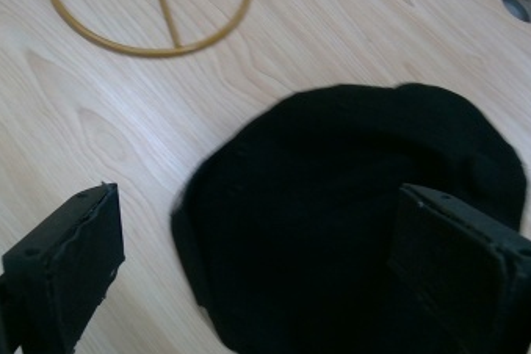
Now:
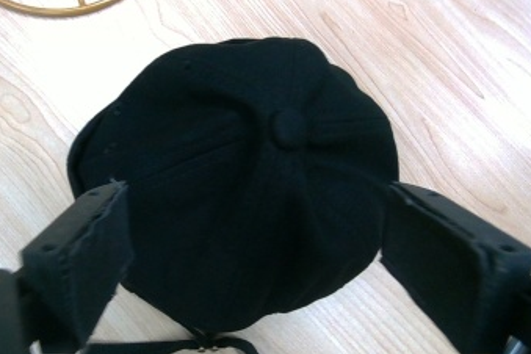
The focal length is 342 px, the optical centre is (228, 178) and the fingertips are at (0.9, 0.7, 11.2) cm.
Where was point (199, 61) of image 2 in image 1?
[354, 104]
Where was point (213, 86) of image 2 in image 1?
[379, 128]
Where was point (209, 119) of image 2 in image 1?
[372, 163]
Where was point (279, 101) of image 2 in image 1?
[464, 146]
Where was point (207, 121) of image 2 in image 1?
[370, 165]
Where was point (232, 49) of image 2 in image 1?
[387, 91]
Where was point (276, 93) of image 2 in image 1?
[458, 138]
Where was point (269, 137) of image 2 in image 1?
[460, 182]
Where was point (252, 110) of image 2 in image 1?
[438, 155]
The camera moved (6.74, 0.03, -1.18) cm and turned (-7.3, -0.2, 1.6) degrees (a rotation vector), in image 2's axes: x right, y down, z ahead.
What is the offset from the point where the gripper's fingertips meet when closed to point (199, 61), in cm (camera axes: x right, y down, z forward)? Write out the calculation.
Same point in image 1: (354, 104)
Lens distortion: small
Without the rotation = (354, 104) rotated by (7.3, 0.2, -1.6) degrees = (357, 53)
Disparity in x = 357 − 199 = 158 px
Pixels from centre = 357 − 228 = 129 px
Depth = (focal length × move right − pixels from centre × move ahead) ÷ disparity = (342 × 6.74 − 129 × (-1.18)) ÷ 158 = (2305.08 − (-152.22)) ÷ 158 = 2457.3 ÷ 158 = 15.6 cm
Right of the camera = (x − centre x) × depth ÷ focal length = (199 − 228) × 15.6 ÷ 342 = -1.3 cm
Down from the camera = (y − centre y) × depth ÷ focal length = (61 − 178) × 15.6 ÷ 342 = -5.3 cm
Offset = (right, down, depth) − fingertips = (-1.3, -5.3, 15.6) − (0.9, 0.7, 11.2) = (-2.2, -6.0, 4.4) cm
Between the fingers? no
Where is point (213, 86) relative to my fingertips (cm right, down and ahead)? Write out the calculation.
Same point in image 1: (379, 128)
Lens distortion: small
Without the rotation = (379, 128) rotated by (7.3, 0.2, -1.6) degrees = (383, 78)
Disparity in x = 383 − 213 = 170 px
Pixels from centre = 383 − 228 = 155 px
Depth = (focal length × move right − pixels from centre × move ahead) ÷ disparity = (342 × 6.74 − 155 × (-1.18)) ÷ 170 = (2305.08 − (-182.9)) ÷ 170 = 2487.98 ÷ 170 = 14.6 cm
Right of the camera = (x − centre x) × depth ÷ focal length = (213 − 228) × 14.6 ÷ 342 = -0.6 cm
Down from the camera = (y − centre y) × depth ÷ focal length = (86 − 178) × 14.6 ÷ 342 = -3.9 cm
Offset = (right, down, depth) − fingertips = (-0.6, -3.9, 14.6) − (0.9, 0.7, 11.2) = (-1.5, -4.6, 3.4) cm
Between the fingers? no
